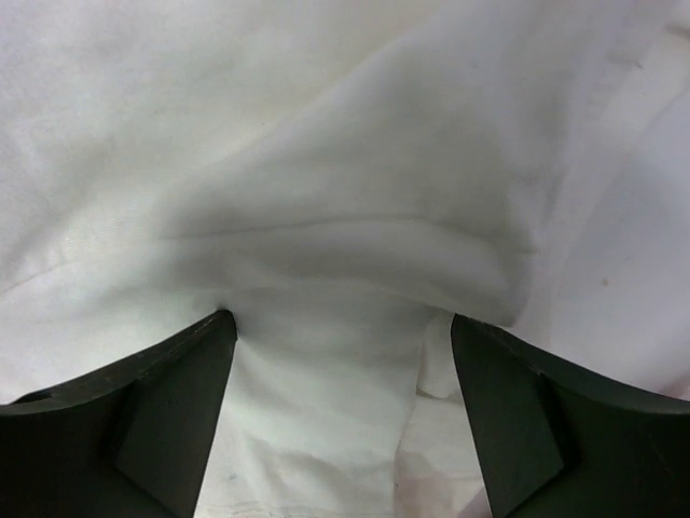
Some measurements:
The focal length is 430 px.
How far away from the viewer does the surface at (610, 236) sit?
approx. 0.136 metres
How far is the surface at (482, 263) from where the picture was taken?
approx. 0.130 metres
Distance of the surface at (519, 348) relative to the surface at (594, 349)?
approx. 0.090 metres
